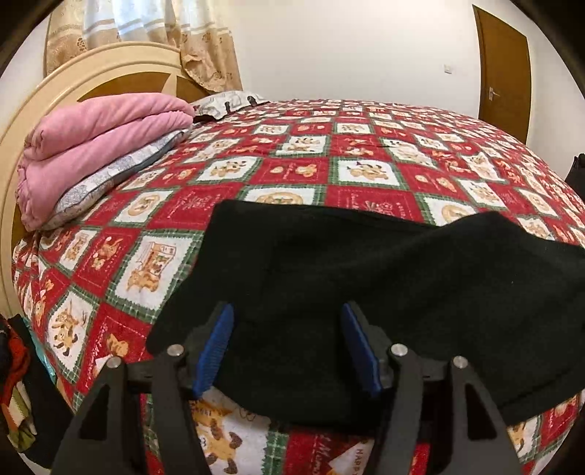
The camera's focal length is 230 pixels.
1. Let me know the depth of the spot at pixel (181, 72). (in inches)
33.6in.
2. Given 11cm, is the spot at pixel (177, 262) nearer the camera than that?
No.
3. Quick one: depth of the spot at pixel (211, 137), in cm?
51.8cm.
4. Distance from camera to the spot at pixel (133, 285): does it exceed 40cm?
No.
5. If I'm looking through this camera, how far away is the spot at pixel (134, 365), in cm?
6.1cm.
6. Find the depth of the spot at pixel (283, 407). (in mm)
88mm.
